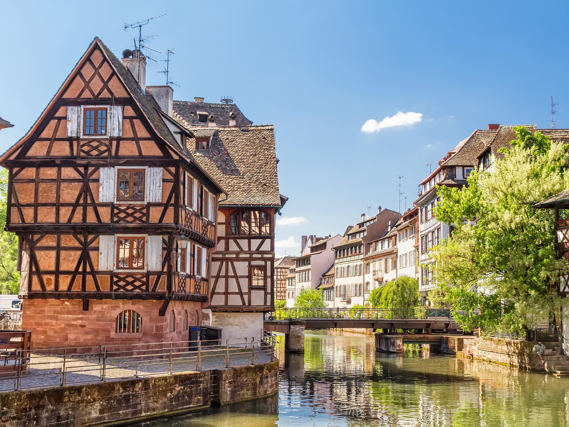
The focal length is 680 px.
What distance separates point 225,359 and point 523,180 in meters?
20.2

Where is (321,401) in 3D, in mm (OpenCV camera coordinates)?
(1396, 7082, 25743)

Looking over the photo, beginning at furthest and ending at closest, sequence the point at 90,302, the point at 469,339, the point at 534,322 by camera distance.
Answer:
the point at 469,339 → the point at 534,322 → the point at 90,302

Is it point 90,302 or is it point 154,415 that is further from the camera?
point 90,302

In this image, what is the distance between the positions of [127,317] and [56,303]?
9.26 ft

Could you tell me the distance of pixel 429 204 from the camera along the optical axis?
59.4m

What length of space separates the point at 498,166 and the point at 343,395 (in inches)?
663

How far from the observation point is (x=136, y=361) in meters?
22.4

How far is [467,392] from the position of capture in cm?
2767

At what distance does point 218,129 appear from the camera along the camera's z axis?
3908 cm

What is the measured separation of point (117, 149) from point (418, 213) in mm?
43897

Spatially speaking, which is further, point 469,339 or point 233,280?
point 469,339

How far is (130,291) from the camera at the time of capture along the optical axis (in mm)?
26058

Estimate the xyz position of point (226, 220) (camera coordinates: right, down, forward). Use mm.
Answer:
(-3027, 376, 35473)

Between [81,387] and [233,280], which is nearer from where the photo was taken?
[81,387]

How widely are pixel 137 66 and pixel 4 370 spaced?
55.7 feet

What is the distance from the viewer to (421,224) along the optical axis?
204 feet

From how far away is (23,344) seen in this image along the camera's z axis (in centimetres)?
1960

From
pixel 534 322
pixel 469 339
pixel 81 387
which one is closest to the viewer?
pixel 81 387

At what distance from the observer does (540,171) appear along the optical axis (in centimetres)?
3611

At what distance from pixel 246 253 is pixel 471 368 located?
45.6 feet

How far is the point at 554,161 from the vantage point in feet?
123

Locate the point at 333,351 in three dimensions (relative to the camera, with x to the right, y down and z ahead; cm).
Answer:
(372, 1046, 5191)
